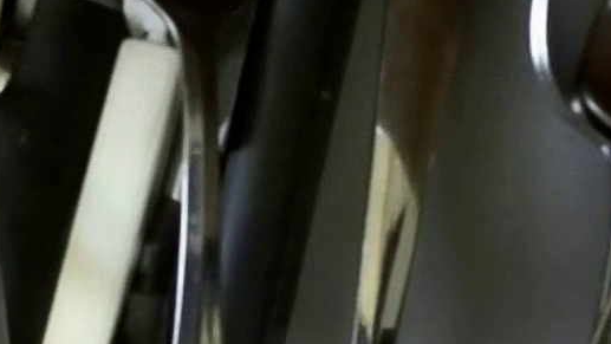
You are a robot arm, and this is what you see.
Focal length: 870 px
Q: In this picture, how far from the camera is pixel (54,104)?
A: Approx. 18.0 cm
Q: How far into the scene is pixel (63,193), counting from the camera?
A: Approx. 18.2 cm
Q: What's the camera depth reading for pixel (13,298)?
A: Approx. 18.0 cm
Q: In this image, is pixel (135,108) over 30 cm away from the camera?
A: No
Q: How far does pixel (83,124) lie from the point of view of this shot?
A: Approx. 18.2 cm
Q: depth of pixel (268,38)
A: Approx. 18.4 cm
